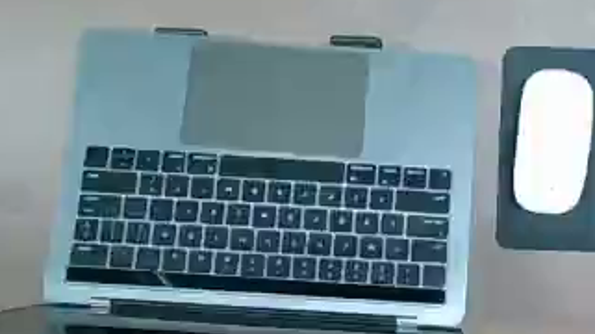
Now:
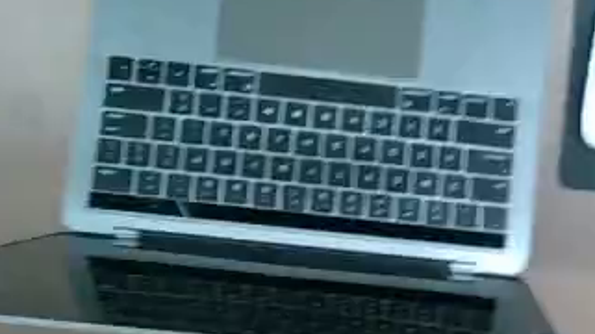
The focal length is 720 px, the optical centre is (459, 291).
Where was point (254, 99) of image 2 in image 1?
[217, 179]
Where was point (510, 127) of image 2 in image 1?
[445, 194]
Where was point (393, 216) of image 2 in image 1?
[343, 278]
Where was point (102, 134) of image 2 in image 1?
[80, 215]
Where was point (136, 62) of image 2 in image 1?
[111, 150]
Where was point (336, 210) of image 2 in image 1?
[291, 275]
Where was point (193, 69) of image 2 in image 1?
[162, 155]
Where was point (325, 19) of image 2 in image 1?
[278, 108]
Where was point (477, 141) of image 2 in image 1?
[416, 209]
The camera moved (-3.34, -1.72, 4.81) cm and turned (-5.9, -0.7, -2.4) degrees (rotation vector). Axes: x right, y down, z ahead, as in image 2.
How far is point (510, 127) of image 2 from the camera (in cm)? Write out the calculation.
In image 1: (445, 194)
Lens distortion: small
With the camera's turn undone = (445, 194) rotated by (5.9, 0.7, 2.4) degrees = (459, 117)
Disparity in x = 459 - 510 = -51 px
Pixels from centre = 459 - 459 = 0 px
Depth = (focal length * move right - pixels from centre * move ahead) / disparity = (720 * (-3.34) - 0 * 4.81) / (-51) = (-2404.8 - 0) / (-51) = -2404.8 / (-51) = 47.2 cm
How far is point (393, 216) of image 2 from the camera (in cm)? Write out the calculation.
In image 1: (343, 278)
Lens distortion: small
With the camera's turn undone = (343, 278) rotated by (5.9, 0.7, 2.4) degrees = (353, 199)
Disparity in x = 353 - 393 = -40 px
Pixels from centre = 353 - 459 = -106 px
Depth = (focal length * move right - pixels from centre * move ahead) / disparity = (720 * (-3.34) - (-106) * 4.81) / (-40) = (-2404.8 - (-509.86)) / (-40) = -1894.94 / (-40) = 47.4 cm
